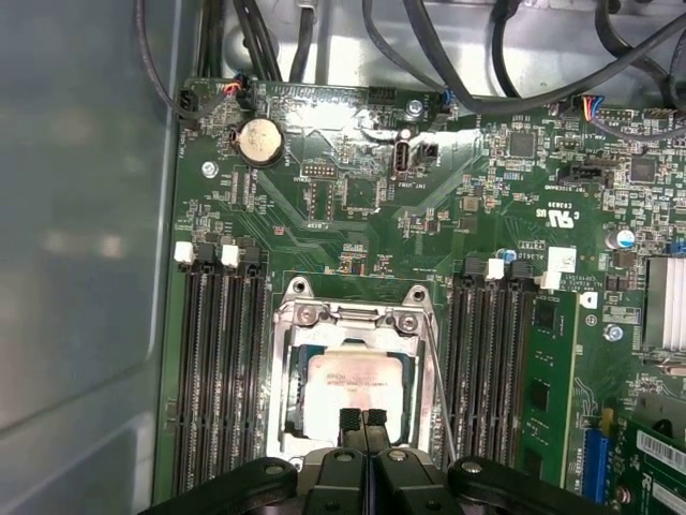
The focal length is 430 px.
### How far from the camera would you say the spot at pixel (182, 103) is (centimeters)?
19.3

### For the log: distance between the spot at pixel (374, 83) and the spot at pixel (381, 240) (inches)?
3.2

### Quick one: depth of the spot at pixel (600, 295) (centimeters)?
19.8

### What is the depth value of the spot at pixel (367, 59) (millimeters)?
214

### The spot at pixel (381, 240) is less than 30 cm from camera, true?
Yes.

